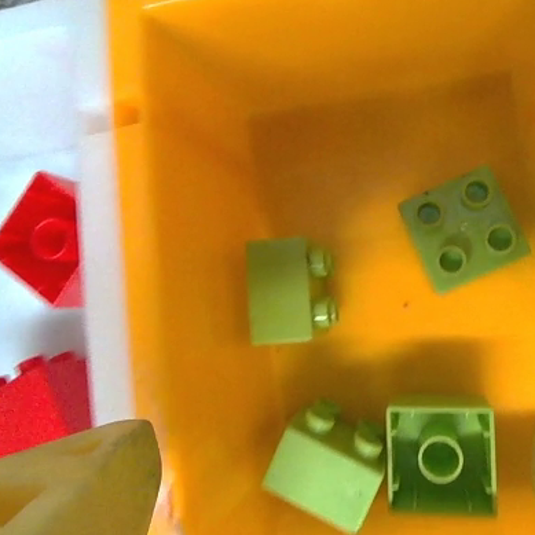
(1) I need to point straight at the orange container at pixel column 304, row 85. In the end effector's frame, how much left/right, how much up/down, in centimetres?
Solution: You'd move 1.1 cm left and 4.2 cm up.
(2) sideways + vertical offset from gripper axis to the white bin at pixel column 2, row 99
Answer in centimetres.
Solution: To line the gripper up with the white bin at pixel column 2, row 99 in its own frame, it should move 10.4 cm left and 4.1 cm up.
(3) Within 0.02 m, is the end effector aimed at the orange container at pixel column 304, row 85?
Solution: Nope
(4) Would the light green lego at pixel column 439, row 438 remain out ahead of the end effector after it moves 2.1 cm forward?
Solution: Yep
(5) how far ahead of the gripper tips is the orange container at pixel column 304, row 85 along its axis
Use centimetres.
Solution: 11.3 cm forward.
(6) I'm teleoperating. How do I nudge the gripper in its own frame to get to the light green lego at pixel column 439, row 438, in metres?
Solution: Shift 0.029 m right, 0.050 m down and 0.049 m forward.
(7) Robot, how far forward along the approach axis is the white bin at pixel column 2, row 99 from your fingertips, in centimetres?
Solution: Looks like 9.7 cm.
